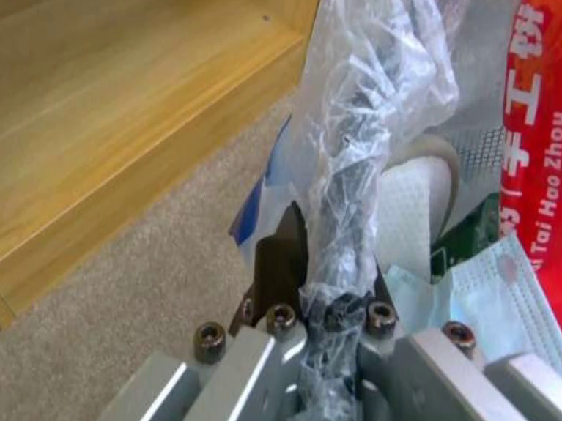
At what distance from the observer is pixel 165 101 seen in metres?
0.554

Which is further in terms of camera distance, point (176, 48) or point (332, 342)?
point (176, 48)

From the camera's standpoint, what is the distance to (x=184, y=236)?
0.548m

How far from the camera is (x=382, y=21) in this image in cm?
12.1

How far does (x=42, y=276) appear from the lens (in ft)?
1.438

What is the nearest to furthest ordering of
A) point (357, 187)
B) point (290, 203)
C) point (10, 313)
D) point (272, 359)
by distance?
point (272, 359)
point (357, 187)
point (290, 203)
point (10, 313)

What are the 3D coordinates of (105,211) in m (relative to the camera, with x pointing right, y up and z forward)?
(-0.237, -0.002, 0.479)

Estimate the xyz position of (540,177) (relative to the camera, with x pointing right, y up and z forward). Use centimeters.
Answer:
(11.3, 1.1, 15.6)

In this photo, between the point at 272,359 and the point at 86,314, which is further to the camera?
the point at 86,314

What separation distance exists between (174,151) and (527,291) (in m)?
0.481

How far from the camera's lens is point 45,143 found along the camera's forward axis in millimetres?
466

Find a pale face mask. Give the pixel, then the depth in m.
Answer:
[503, 298], 0.162 m

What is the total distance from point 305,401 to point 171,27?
648mm

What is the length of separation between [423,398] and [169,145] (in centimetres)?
50.1

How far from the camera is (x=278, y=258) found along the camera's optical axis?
4.78 inches

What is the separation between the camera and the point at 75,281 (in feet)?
1.556

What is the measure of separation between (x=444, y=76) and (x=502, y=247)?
76mm

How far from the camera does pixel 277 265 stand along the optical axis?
12.0 centimetres
